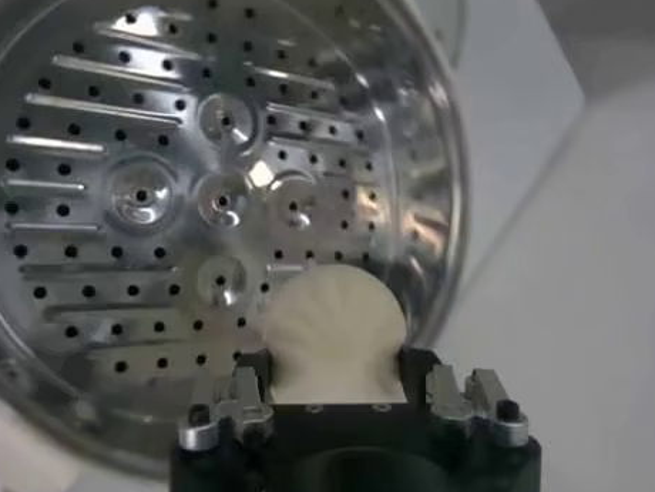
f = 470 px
Query: Does the point at (645, 337) fall at a range of less than 9.5 inches from the camera?
Result: No.
Query: Does the perforated tray at (170, 210) fall at a range of less than 20 inches from the camera?
Result: Yes.
Query: Does the bun at (336, 334) fall at a range of less than 20 inches from the camera?
Result: Yes.
Query: Does the point at (601, 325) fall at a range of less than 40 inches from the camera?
Result: Yes.
Query: Does the point at (470, 82) fall at a range of less than 20 inches from the camera?
Result: No.
